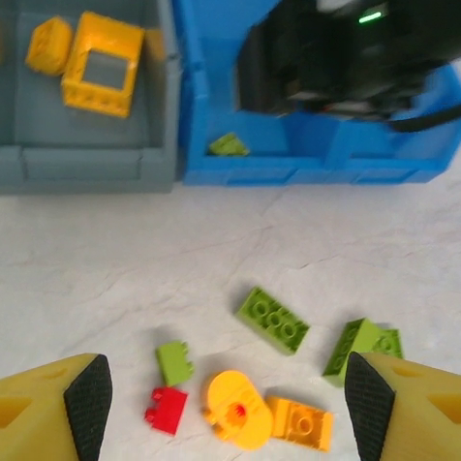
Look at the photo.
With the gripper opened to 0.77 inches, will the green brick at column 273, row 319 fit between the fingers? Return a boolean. False
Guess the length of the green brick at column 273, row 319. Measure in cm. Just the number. 6.4
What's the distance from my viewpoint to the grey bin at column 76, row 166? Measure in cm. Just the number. 31.1
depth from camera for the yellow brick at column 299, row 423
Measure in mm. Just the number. 325
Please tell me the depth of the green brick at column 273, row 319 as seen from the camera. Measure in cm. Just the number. 35.4
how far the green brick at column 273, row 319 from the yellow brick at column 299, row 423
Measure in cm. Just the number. 9.1
